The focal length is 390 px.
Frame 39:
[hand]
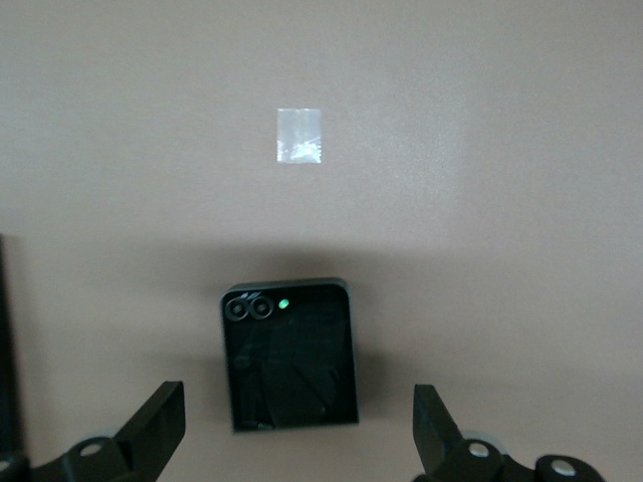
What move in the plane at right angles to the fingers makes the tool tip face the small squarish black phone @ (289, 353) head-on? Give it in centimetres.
left: 0.8 cm / up: 0.0 cm
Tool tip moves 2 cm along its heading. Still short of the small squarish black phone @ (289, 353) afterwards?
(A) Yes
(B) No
A
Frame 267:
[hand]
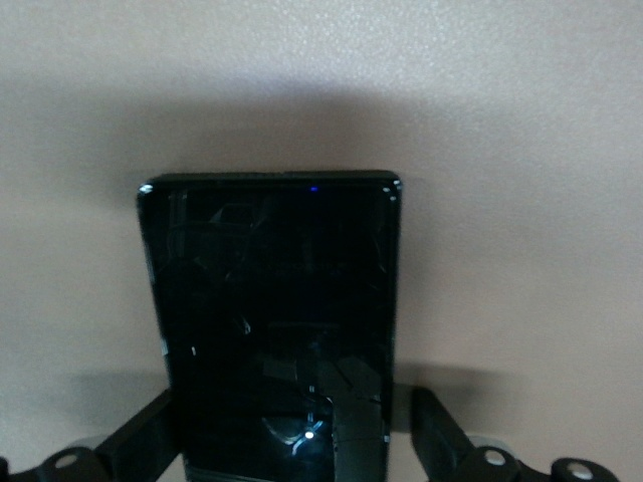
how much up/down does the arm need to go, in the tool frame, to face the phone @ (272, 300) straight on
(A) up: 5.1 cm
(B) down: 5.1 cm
A
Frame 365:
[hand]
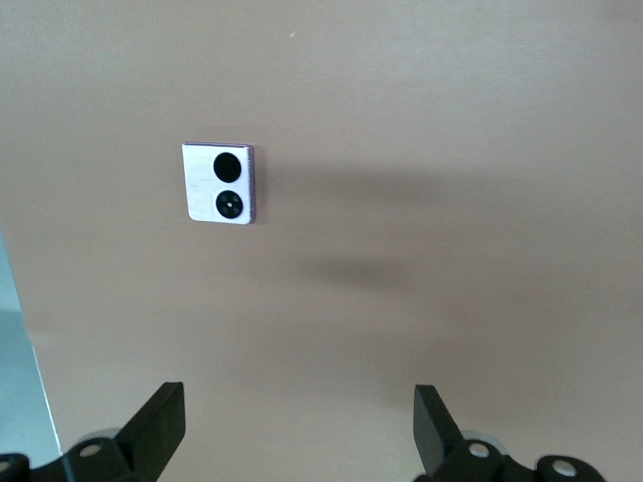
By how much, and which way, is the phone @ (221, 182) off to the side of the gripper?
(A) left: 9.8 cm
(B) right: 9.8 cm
A
